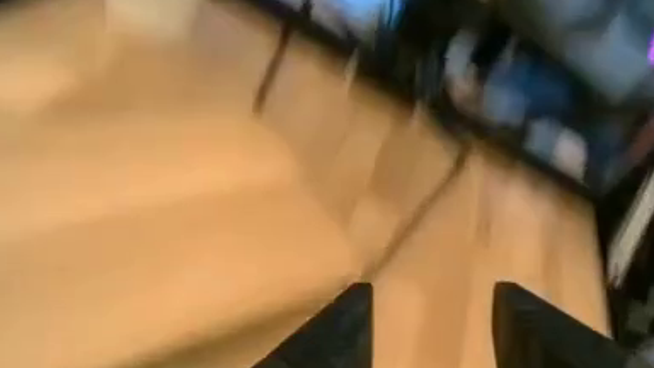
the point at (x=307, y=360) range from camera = 7.1 centimeters
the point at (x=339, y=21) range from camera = 75.0 centimeters
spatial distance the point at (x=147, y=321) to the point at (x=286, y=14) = 50.7 centimeters
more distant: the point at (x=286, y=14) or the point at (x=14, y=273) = the point at (x=286, y=14)
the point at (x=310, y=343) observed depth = 7.6 centimeters
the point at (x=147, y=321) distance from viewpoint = 34.7 centimeters
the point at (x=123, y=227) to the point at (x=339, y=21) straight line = 46.7 centimeters
